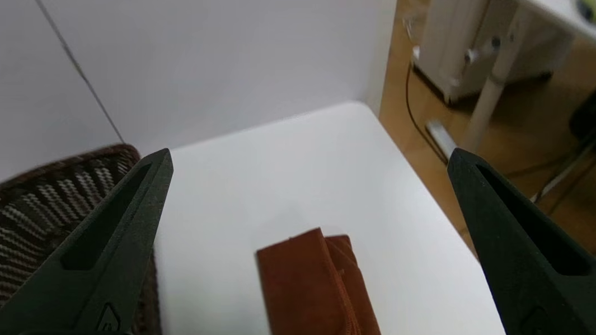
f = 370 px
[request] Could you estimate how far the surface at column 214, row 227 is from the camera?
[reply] 46.3 cm
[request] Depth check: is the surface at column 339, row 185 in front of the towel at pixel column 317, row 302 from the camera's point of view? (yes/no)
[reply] no
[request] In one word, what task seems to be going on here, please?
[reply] Folding
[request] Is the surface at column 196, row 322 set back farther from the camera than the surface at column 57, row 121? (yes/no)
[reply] no
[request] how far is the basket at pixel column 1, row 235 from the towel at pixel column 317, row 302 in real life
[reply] 38.9 cm
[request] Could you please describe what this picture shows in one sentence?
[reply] A folded reddish-brown cloth lies on a white table beside a dark woven basket, with black gripper fingers at the sides of the view and a wooden-looking floor beyond the table.
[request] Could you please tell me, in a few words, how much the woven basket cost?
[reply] Can't tell from the photo.
